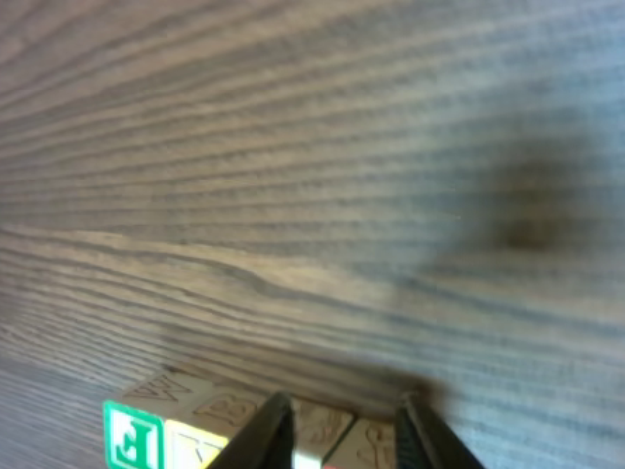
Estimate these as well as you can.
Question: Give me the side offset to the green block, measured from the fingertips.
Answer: left 0.076 meters

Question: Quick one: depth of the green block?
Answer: roughly 0.164 meters

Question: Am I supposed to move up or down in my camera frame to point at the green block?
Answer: down

